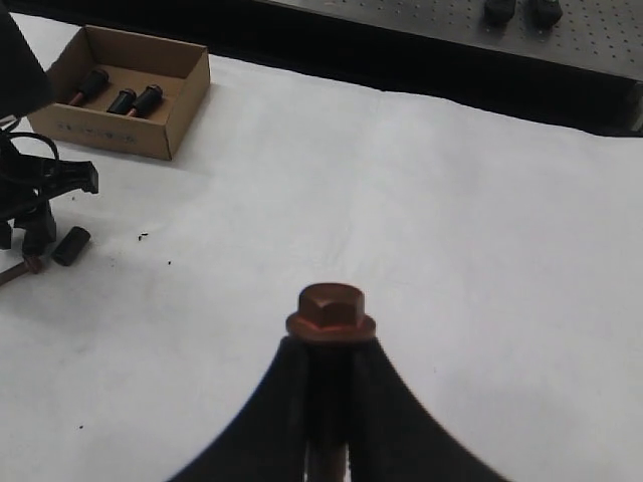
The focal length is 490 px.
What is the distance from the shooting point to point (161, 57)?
59.2cm

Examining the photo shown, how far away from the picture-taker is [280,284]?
45.0 centimetres

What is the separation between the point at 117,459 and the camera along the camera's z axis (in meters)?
0.350

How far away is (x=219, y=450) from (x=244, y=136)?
520mm

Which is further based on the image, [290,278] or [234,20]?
[234,20]

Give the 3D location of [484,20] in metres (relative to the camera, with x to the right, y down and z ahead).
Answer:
(0.212, -0.265, 0.663)

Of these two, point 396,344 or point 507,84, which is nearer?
point 396,344

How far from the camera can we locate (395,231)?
0.502 m

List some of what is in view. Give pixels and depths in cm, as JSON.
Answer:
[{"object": "copper hex-head bolt", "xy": [330, 310], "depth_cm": 10.2}]

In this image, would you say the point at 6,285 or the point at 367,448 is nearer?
the point at 367,448

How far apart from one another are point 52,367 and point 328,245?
252 mm

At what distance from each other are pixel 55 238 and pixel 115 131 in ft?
0.409

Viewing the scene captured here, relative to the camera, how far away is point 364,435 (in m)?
0.072

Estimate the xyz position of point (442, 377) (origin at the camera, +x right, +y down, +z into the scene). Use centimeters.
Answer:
(9.7, 13.3, 41.3)

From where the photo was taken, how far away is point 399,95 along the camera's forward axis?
63.7 centimetres

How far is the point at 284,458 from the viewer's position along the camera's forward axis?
64mm

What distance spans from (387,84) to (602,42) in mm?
292

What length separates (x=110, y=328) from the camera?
0.408 m
